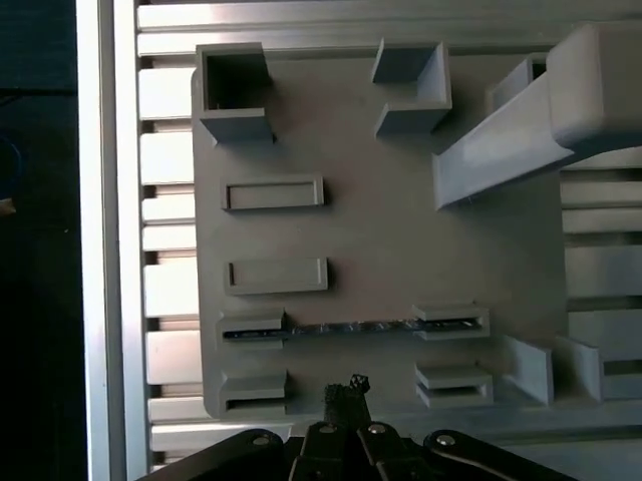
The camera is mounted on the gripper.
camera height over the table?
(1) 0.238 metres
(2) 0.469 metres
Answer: (1) 0.238 metres
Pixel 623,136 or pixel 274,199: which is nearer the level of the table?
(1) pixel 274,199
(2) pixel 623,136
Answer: (1) pixel 274,199
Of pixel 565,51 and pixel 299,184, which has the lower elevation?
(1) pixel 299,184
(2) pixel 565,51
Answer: (1) pixel 299,184
